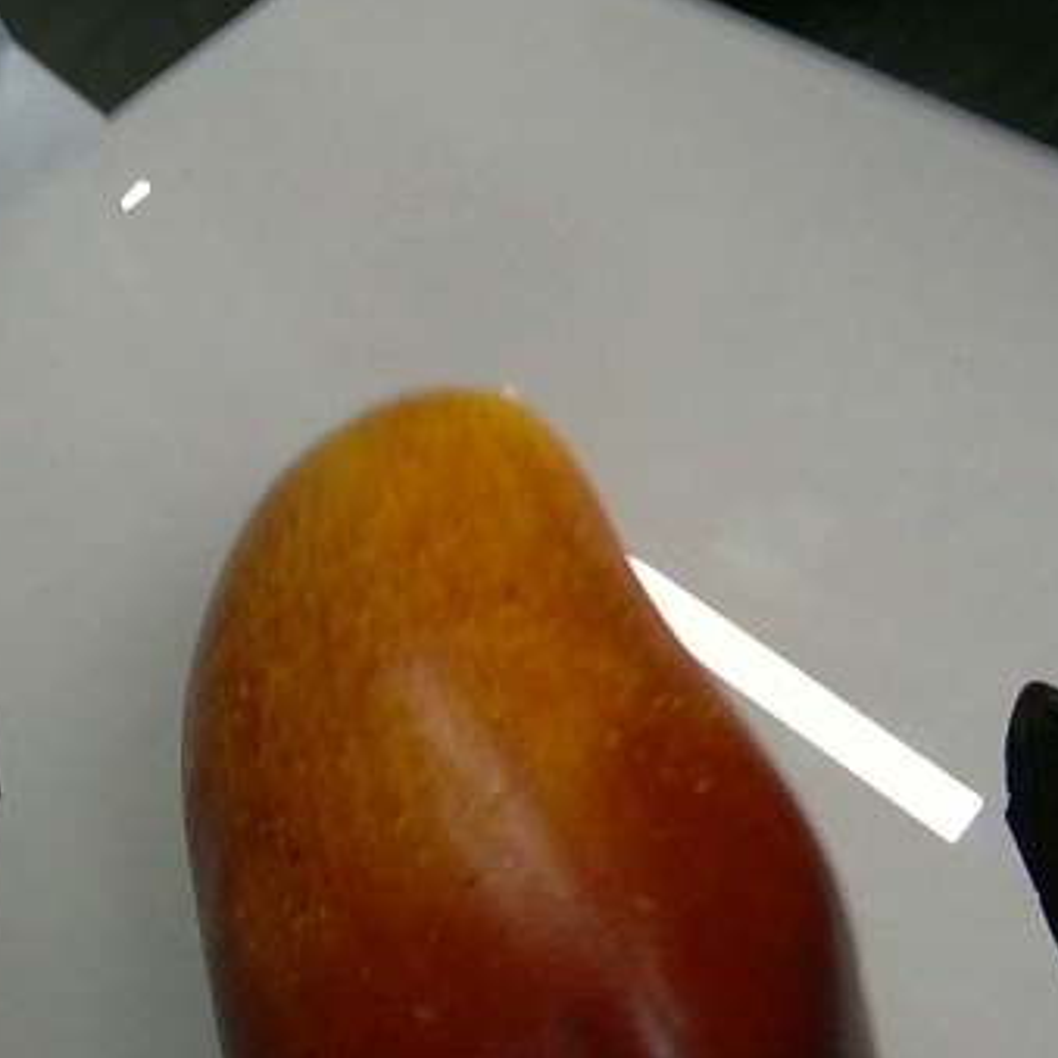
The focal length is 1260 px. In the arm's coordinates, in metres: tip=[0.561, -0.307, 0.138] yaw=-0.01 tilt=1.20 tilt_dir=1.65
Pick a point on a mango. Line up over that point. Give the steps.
Mango: pixel (507, 825)
Spot straight below the gripper: (513, 789)
Offset right in the image ≈ -0.001 m
Offset up in the image ≈ -0.003 m
Image right, in the arm's axes = (cos(yaw), sin(yaw)) = (cos(-0.01), sin(-0.01)) = (1.000, -0.010)
Image up, in the arm's axes = (-sin(yaw), cos(yaw)) = (0.010, 1.000)
Move = offset right × image right + offset up × image up = -0.001 × (1.000, -0.010) + (-0.003) × (0.010, 1.000) = (-0.001, -0.003) m
Target = tip + move = (0.561, -0.307) + (-0.001, -0.003) = (0.560, -0.310) m
Distance to move = √((-0.001)² + (-0.003)²) = 0.003 m
Lined up to begin with (within 0.02 m)? 0.003 < 0.02, so yes
